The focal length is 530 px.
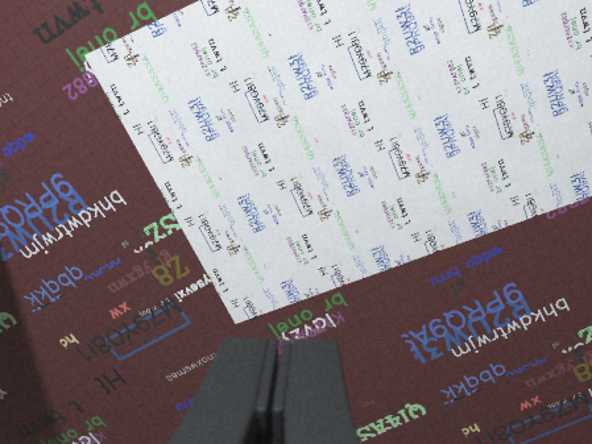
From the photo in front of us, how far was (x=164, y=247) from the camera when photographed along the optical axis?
14.93 inches

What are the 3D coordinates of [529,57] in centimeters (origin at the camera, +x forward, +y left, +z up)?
(30.8, -14.2, 10.0)

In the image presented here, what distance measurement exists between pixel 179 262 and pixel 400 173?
0.168m

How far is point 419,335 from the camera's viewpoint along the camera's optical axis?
1.278 ft

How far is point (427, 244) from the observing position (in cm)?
36.1

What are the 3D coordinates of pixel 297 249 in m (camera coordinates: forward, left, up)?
(0.371, -0.001, -0.019)

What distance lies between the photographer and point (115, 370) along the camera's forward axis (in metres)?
0.424

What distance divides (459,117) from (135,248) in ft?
0.787

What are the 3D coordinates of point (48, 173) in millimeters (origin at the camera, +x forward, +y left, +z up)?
(365, 167, 33)

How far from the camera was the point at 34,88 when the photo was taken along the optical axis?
34.4cm

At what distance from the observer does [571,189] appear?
0.337m

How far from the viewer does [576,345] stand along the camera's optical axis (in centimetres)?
38.2

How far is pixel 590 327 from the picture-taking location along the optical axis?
0.375m

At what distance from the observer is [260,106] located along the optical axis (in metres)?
0.335

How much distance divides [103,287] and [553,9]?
353 mm
